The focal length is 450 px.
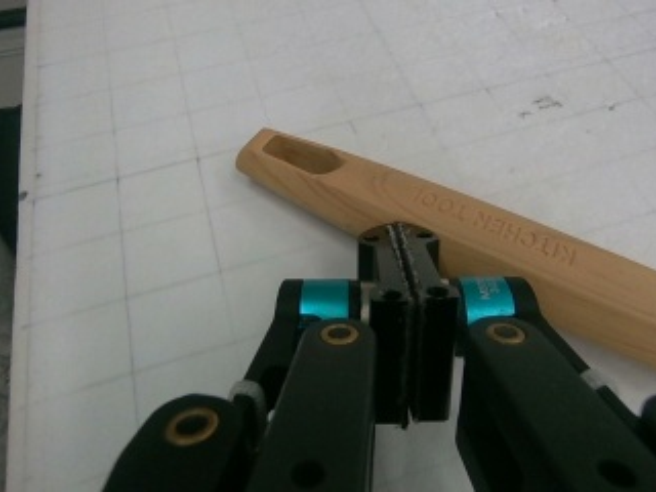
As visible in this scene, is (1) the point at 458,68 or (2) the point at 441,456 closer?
(2) the point at 441,456

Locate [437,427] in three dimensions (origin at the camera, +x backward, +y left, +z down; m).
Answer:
(-0.092, -0.023, 0.038)

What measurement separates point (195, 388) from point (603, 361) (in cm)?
8.8

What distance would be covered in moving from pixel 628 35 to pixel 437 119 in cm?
8.3

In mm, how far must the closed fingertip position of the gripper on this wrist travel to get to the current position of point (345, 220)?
17

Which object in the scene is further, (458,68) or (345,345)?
(458,68)

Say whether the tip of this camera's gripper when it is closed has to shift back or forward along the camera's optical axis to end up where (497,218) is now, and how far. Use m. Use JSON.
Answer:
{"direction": "back", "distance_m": 0.018}

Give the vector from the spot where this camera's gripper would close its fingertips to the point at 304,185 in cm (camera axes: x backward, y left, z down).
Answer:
(-0.8, 2.0, -2.3)

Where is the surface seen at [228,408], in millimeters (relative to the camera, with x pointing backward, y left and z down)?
(-59, 13, 21)

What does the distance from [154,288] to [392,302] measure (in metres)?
0.069

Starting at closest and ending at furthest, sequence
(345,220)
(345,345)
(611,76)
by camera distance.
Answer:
(345,345), (345,220), (611,76)

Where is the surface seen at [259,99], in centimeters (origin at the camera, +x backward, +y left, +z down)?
(-14.7, 2.2, -4.8)

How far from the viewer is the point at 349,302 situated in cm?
8.1

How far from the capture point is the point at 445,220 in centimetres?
9.5

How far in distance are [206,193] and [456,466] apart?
0.095 meters

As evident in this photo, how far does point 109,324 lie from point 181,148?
0.057m

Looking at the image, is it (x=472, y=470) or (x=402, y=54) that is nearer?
(x=472, y=470)

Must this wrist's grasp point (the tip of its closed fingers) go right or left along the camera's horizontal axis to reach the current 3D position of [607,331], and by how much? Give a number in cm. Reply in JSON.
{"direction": "right", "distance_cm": 4.6}

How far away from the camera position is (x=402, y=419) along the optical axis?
0.079 meters

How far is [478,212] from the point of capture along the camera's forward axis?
0.095m

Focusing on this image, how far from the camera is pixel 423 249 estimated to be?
8.8 cm

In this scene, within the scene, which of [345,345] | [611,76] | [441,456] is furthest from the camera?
[611,76]

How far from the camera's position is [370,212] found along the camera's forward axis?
0.099 m

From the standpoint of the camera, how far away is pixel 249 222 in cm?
12.4

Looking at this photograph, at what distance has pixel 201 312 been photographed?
112mm

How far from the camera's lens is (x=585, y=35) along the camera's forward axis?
0.155m
